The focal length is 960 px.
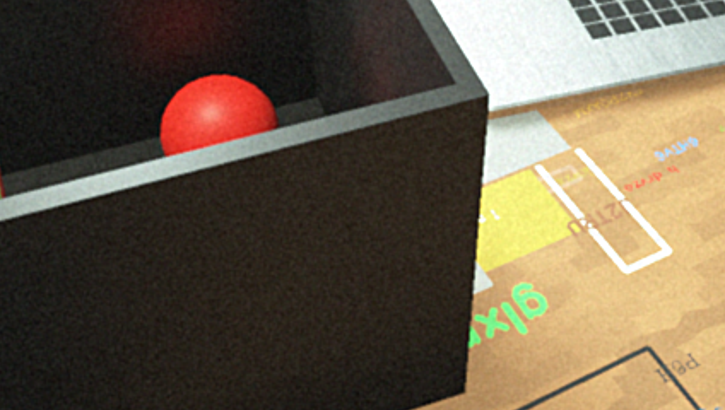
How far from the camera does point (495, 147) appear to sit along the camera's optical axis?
0.64 metres

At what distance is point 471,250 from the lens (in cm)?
42.5

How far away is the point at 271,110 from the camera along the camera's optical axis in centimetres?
59.3

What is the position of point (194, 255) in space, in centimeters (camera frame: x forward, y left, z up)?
(36.9, 6.4, -1.9)

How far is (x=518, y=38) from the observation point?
696 mm

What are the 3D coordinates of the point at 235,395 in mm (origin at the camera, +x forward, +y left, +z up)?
(450, 59, -89)

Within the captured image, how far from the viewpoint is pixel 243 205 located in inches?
14.07

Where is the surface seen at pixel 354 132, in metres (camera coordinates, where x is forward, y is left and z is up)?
(0.348, 0.003, 0.026)

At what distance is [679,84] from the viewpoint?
67.5cm

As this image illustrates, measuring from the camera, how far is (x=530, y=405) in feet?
1.69

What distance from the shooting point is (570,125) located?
2.142 feet

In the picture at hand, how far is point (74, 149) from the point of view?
64.1cm
